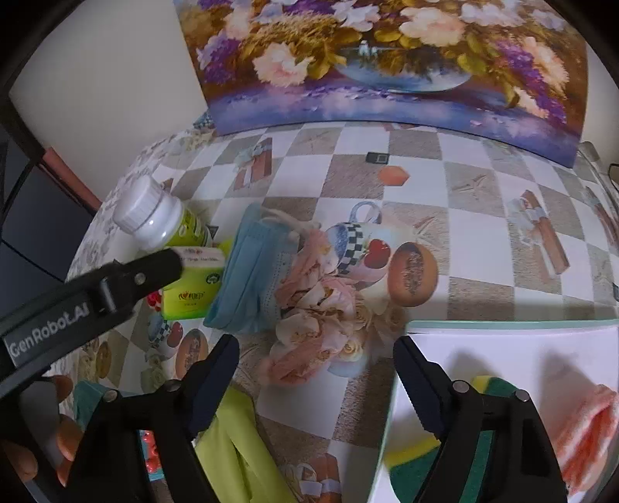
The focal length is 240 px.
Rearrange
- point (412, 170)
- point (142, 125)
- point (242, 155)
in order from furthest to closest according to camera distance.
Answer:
point (142, 125) > point (242, 155) > point (412, 170)

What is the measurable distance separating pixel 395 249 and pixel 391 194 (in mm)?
60

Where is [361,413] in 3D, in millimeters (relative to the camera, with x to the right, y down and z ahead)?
(33, 96, 140)

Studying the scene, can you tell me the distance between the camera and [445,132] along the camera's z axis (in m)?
0.230

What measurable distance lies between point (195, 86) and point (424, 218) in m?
0.503

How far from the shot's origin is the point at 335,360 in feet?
0.527

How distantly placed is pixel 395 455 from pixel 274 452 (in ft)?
0.296

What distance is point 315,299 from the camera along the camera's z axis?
0.492 ft

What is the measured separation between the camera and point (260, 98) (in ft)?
0.915

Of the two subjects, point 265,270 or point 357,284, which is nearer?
point 265,270

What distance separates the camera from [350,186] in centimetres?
22.2

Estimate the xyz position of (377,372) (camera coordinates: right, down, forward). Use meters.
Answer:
(0.044, 0.069, 0.150)

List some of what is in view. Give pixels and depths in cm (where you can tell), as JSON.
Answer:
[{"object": "white-capped bottle", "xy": [155, 221], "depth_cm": 16.1}, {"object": "lime green cloth", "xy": [236, 457], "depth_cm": 13.0}, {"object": "green tissue pack", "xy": [194, 286], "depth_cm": 16.0}, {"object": "orange-white cloth", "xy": [592, 430]}, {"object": "white tray", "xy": [503, 341], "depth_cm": 12.7}, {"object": "yellow-green sponge", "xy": [480, 445]}]

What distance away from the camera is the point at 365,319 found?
0.548 feet

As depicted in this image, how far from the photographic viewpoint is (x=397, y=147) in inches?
9.11

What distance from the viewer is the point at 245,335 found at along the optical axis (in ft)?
0.608

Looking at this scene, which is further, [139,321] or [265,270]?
[139,321]

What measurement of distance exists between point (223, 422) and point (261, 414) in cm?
3.0
